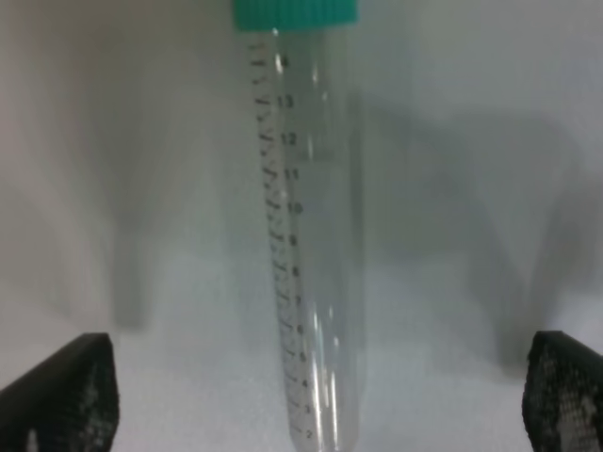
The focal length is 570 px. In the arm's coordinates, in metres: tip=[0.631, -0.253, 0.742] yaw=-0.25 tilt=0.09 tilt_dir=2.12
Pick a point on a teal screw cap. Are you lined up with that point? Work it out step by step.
Teal screw cap: at (296, 13)
Where the gripper would land: (322, 357)
Offset right in the image ≈ -0.004 m
Offset up in the image ≈ 0.070 m
Image right, in the arm's axes = (cos(yaw), sin(yaw)) = (cos(-0.25), sin(-0.25)) = (0.969, -0.247)
Image up, in the arm's axes = (-sin(yaw), cos(yaw)) = (0.247, 0.969)
Move = offset right × image right + offset up × image up = -0.004 × (0.969, -0.247) + 0.070 × (0.247, 0.969) = (0.013, 0.069) m
New position = tip + move = (0.631, -0.253) + (0.013, 0.069) = (0.644, -0.184) m
Distance to move = √(0.013² + 0.069²) = 0.070 m
Lined up (within 0.02 m)? 0.070 ≥ 0.02, so no
